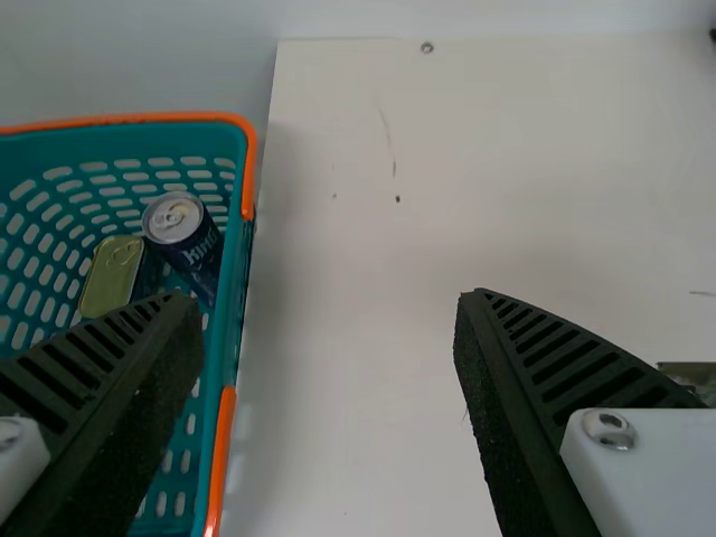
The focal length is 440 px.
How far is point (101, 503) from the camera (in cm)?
7.0
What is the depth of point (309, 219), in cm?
39.3
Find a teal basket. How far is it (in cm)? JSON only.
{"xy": [233, 303], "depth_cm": 30.0}
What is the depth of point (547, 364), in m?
0.086
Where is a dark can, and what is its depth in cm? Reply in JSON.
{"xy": [184, 237], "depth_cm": 37.2}
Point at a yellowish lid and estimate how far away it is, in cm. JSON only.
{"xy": [112, 273], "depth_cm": 48.2}
